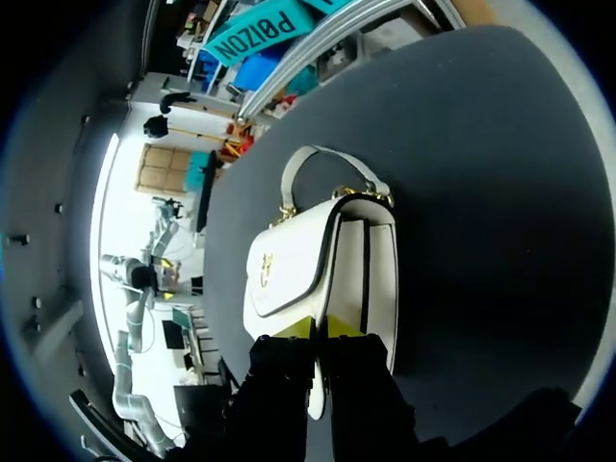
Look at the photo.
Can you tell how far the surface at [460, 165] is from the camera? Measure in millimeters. approx. 118 mm
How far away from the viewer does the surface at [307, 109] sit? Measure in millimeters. approx. 292 mm
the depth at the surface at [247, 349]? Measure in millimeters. approx. 388 mm
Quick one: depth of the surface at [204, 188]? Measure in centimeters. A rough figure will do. approx. 142 cm
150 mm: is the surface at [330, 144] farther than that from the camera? yes
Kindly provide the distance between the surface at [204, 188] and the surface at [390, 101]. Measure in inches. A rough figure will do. approx. 64 in
